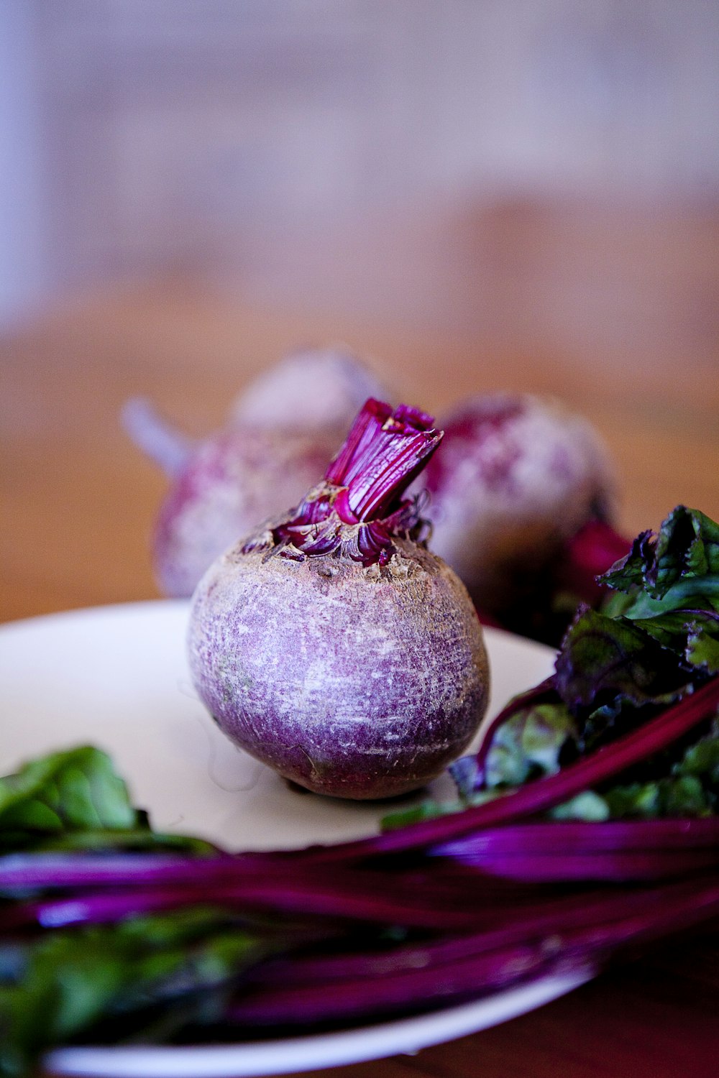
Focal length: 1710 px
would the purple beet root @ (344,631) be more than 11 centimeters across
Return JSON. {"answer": false}
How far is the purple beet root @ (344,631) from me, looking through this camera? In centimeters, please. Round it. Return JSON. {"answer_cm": 39}
